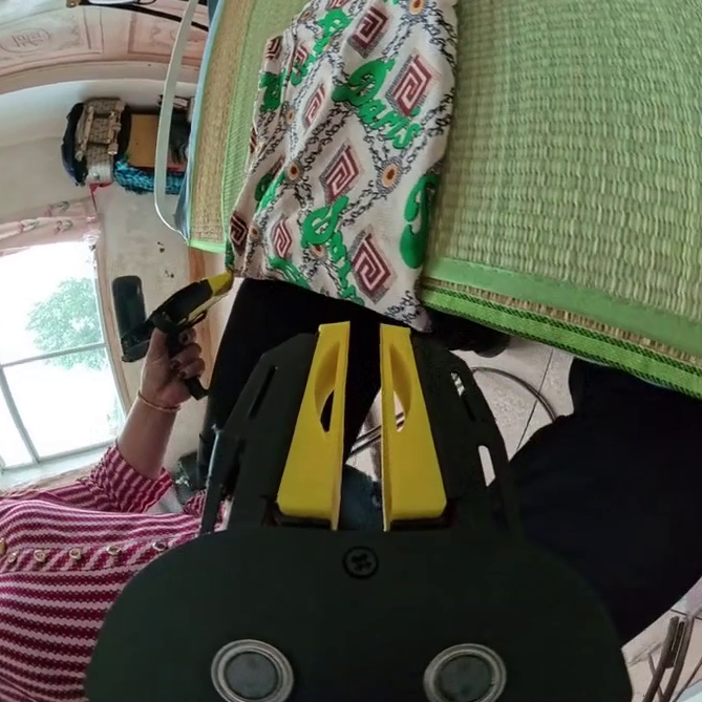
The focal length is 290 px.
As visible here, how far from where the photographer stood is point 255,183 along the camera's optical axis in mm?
285

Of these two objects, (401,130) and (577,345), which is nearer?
(577,345)

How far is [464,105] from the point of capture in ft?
0.437

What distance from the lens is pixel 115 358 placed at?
1972 millimetres

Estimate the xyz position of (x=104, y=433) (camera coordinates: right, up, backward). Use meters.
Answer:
(-2.306, -0.795, -2.119)

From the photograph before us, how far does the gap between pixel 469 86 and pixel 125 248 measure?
2.459 m

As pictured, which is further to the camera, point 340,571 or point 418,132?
point 418,132

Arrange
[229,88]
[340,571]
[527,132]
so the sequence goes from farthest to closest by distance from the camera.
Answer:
1. [229,88]
2. [527,132]
3. [340,571]

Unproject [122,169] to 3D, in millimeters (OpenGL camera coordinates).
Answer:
(-1351, 1045, -1204)

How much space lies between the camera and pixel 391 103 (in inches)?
6.36

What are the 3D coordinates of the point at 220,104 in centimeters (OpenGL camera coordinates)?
(-24.2, 44.8, -39.1)

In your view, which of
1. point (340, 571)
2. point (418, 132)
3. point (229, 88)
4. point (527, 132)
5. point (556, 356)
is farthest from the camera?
point (556, 356)

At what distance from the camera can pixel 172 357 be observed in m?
0.318

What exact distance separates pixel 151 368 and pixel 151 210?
2.176 m

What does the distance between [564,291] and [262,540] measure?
15.4 centimetres

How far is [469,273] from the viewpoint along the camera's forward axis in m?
0.157

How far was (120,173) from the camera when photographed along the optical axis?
1228 millimetres

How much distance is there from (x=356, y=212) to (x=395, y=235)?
4.3 centimetres

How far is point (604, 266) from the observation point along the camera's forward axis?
101mm

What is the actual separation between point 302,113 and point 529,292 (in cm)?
25.4

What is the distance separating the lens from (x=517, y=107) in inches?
4.33

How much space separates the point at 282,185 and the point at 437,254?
0.169m

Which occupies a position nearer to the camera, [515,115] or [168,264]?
[515,115]
